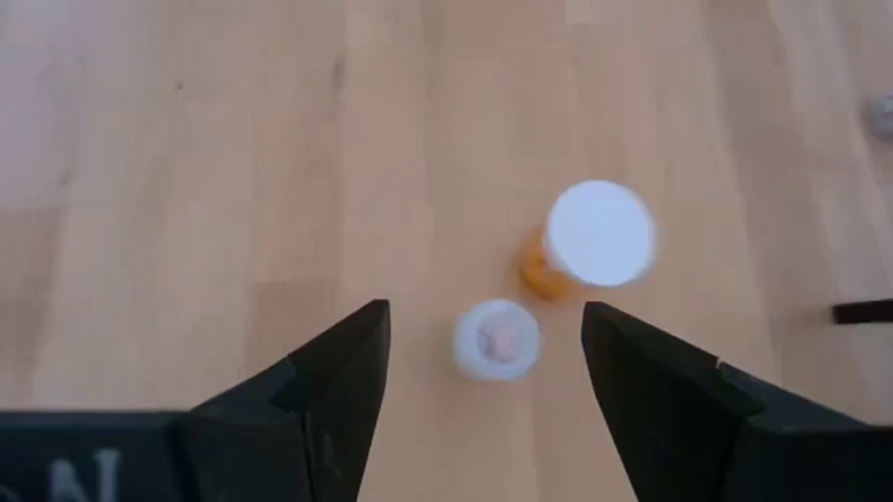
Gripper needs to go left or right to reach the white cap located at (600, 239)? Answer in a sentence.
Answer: That's right.
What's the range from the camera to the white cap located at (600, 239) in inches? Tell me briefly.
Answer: 7.3 inches or so.
